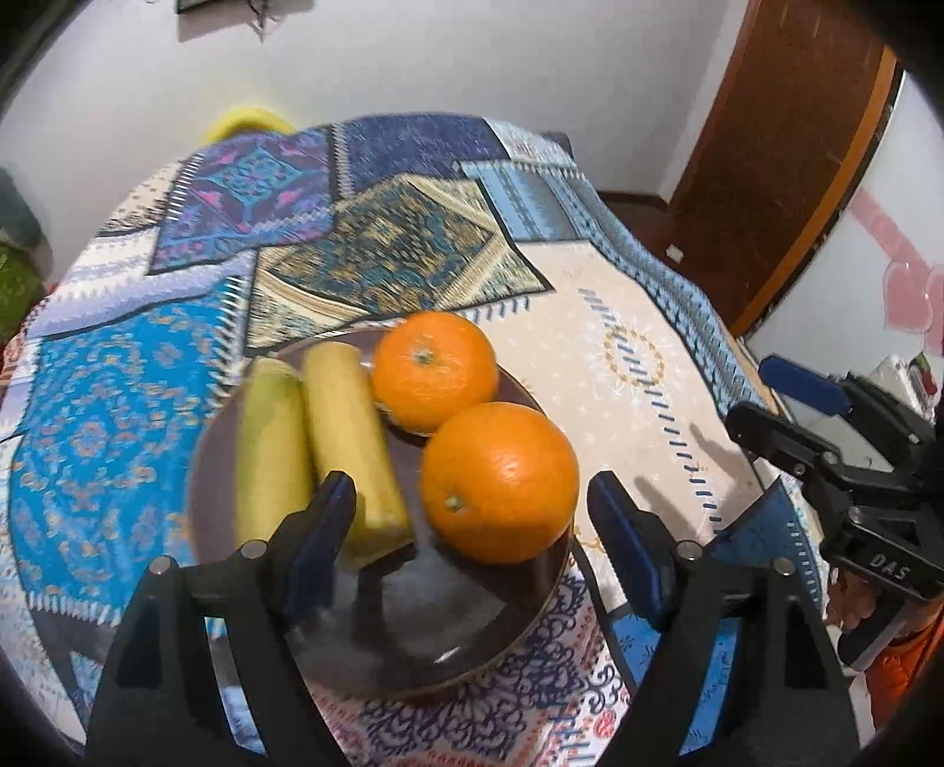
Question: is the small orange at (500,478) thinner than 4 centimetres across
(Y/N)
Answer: N

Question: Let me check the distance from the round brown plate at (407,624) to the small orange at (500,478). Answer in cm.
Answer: 8.6 centimetres

